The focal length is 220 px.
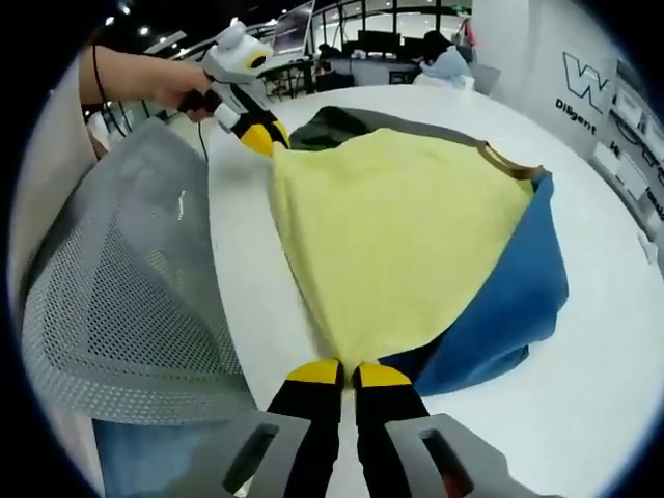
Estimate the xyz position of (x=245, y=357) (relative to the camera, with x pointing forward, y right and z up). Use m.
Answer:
(0.141, -0.074, -0.073)

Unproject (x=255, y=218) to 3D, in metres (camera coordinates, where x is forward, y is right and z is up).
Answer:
(0.222, -0.096, 0.045)

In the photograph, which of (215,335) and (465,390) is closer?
(465,390)

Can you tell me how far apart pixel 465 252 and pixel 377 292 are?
84 millimetres

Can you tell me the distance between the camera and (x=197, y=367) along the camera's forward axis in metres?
0.118

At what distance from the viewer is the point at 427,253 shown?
16.7 centimetres

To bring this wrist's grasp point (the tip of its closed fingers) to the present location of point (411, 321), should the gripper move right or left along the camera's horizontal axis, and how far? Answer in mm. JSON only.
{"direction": "right", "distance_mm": 30}

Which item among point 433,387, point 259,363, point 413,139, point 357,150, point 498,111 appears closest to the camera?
point 433,387

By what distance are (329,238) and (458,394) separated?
0.513 ft

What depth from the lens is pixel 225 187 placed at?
10.45 inches

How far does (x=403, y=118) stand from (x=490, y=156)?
19.7 centimetres

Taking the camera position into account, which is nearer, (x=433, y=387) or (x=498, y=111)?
(x=433, y=387)

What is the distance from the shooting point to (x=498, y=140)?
34.1 centimetres

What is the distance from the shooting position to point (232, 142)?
36.1 cm

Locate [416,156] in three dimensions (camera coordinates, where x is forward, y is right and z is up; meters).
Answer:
(0.258, 0.095, 0.137)

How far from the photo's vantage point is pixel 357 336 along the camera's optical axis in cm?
12.2

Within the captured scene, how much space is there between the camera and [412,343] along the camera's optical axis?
11.8cm

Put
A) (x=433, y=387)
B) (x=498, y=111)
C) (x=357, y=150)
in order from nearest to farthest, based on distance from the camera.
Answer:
1. (x=433, y=387)
2. (x=357, y=150)
3. (x=498, y=111)

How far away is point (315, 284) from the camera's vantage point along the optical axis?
0.509 ft

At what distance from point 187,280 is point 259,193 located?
0.444ft

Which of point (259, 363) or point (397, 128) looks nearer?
point (259, 363)

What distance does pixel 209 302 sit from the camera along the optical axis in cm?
17.1

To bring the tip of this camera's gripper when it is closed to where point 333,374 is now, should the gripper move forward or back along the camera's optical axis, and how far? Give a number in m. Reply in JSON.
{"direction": "back", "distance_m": 0.038}

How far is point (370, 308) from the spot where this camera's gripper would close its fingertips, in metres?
0.027

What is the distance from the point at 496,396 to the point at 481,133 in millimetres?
491

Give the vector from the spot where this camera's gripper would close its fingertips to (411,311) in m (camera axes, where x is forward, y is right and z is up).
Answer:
(0.006, 0.031, 0.022)

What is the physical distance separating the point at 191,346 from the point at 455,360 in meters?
0.185
